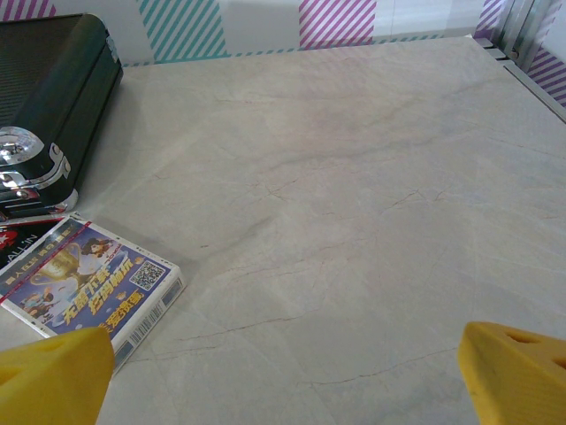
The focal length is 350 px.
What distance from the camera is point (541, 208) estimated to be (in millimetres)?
220

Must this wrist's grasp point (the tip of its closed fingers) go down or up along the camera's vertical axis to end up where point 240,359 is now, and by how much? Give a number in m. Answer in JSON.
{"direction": "down", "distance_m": 0.035}

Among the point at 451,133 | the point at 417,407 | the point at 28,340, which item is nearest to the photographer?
the point at 417,407

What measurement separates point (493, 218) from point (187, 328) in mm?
194

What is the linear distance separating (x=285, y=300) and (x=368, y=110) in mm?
196

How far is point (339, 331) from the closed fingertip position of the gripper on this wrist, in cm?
8.9

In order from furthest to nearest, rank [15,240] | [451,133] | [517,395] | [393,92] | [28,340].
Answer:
[393,92]
[451,133]
[15,240]
[28,340]
[517,395]

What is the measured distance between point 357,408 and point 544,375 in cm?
10.3

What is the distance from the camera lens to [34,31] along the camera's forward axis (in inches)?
11.34

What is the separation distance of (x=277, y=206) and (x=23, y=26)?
0.911 ft

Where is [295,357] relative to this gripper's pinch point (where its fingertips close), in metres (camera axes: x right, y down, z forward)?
(0.007, 0.034, 0.074)

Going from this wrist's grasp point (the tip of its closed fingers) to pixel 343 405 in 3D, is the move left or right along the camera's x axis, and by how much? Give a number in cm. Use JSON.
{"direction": "right", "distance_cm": 2.7}

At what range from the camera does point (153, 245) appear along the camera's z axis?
0.709ft

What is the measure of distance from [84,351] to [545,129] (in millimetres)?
336

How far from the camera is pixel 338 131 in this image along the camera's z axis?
0.938ft

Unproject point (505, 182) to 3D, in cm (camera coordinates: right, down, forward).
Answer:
(15.6, -2.1, 23.7)

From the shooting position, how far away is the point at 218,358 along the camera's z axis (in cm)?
16.8

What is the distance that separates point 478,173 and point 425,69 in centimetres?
15.7

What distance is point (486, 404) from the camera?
0.082 meters

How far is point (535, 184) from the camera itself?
235 mm

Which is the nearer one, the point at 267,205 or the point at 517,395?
the point at 517,395

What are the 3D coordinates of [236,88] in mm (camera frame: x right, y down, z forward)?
(-42, -124, 342)

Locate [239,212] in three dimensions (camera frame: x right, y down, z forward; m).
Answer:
(-0.026, -0.001, 0.232)

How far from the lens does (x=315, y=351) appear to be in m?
0.168

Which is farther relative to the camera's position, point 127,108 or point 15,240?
point 127,108

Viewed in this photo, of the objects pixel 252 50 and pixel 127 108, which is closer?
pixel 127 108

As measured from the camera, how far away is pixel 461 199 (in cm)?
22.9
